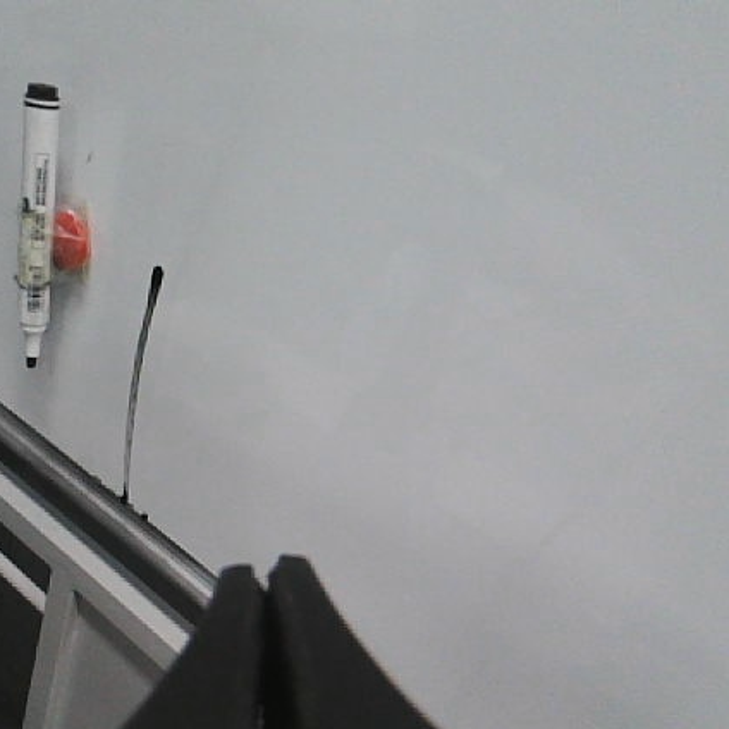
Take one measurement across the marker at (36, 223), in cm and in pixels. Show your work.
Real size ≈ 13.6 cm
Edges: (31, 367), (42, 85)
Size in the image = √((42 - 31)² + (367 - 85)²) = 282 px
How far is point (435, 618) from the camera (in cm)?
33.1
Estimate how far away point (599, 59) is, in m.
0.246
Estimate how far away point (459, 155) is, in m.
0.279
